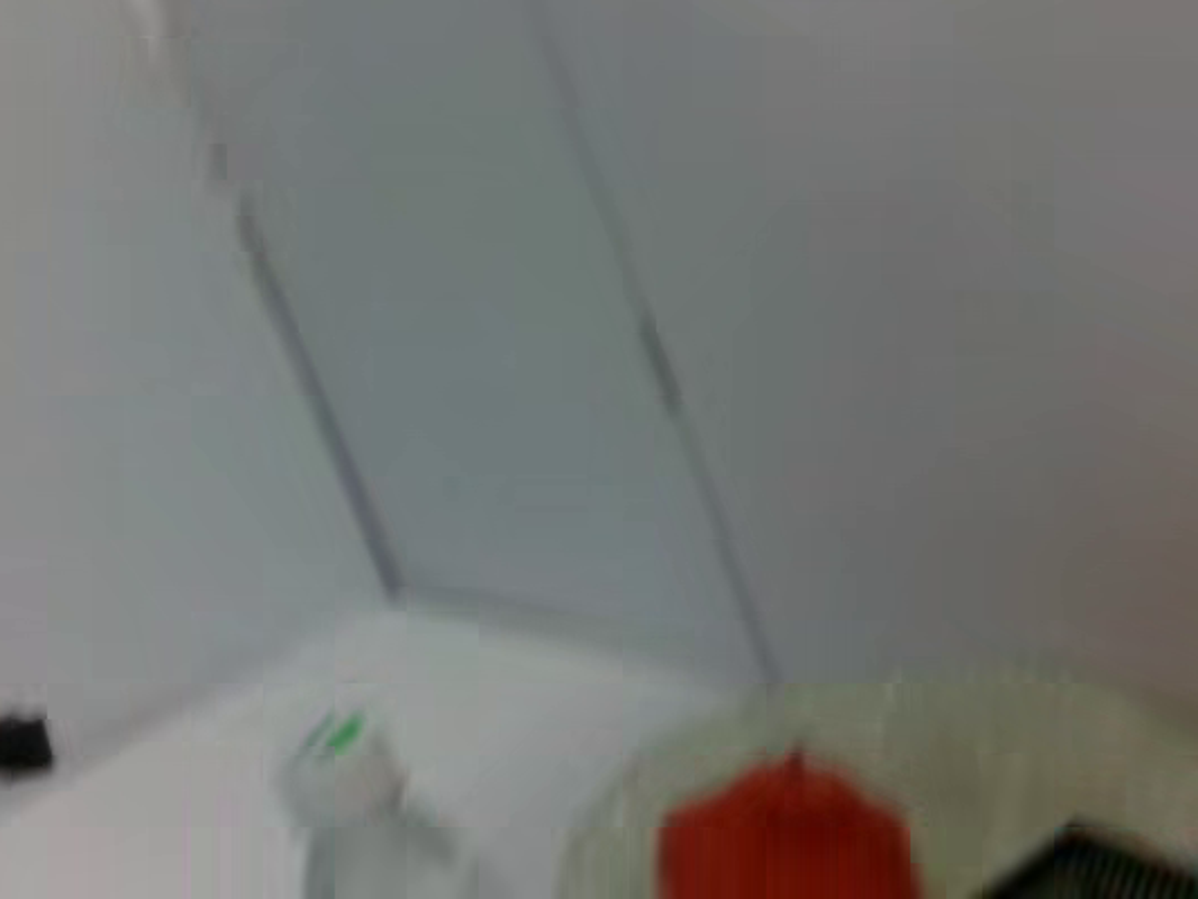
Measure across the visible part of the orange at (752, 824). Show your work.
Real span ~ 8.2 cm
Edge pixels: (664, 824), (902, 824)
Span in the image = 902 - 664 = 238 px
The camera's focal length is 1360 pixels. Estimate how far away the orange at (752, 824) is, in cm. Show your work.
Distance from the camera = focal length * real span / span in the image = 1360 * 8.2 / 238 = 46.9 cm
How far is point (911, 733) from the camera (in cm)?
53.6
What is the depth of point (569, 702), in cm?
76.7
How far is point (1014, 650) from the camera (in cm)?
54.9
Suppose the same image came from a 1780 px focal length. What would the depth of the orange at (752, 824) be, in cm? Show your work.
Distance from the camera = focal length * real span / span in the image = 1780 * 8.2 / 238 = 61.3 cm
